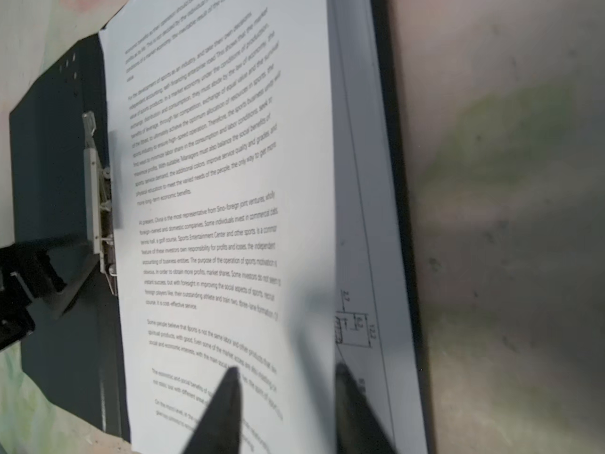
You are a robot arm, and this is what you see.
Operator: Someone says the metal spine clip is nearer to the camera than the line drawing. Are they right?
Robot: no
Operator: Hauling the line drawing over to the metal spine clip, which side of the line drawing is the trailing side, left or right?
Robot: right
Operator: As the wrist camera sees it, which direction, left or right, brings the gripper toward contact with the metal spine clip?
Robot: left
